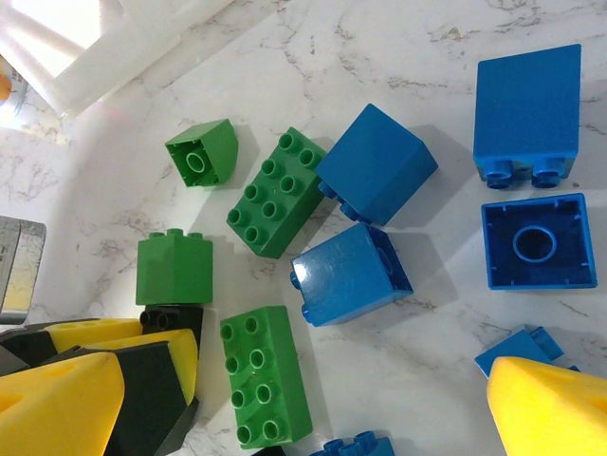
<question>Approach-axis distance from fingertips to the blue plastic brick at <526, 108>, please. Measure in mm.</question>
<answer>66</answer>
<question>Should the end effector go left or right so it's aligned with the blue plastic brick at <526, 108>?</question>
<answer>right</answer>
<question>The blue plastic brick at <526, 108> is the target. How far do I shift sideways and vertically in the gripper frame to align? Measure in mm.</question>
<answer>77 right; 57 up</answer>
